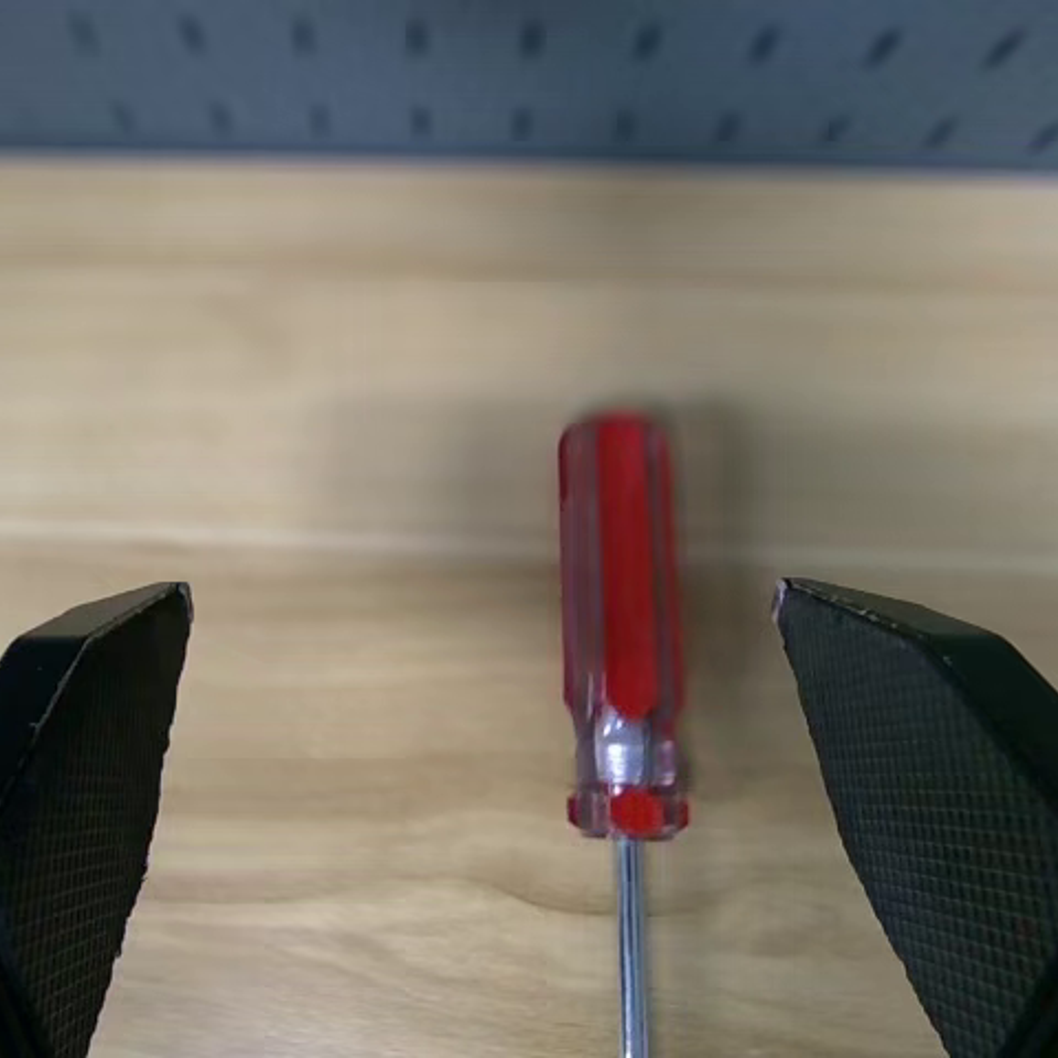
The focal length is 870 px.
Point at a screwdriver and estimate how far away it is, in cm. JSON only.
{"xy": [622, 688], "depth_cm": 17.1}
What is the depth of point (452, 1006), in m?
0.17
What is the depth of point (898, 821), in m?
0.08
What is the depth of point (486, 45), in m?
0.19
